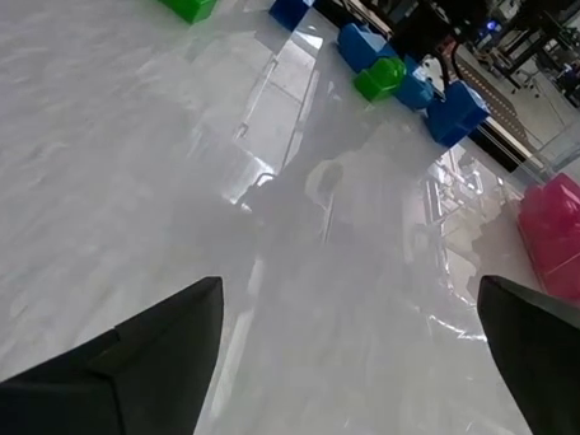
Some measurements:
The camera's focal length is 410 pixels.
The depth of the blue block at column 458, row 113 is 18.9 inches.
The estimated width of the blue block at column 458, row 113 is 2.7 inches.
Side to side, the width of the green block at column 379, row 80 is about 1.5 inches.
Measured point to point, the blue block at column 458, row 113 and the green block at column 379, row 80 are 4.2 inches apart.
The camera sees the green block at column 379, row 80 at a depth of 17.6 inches.
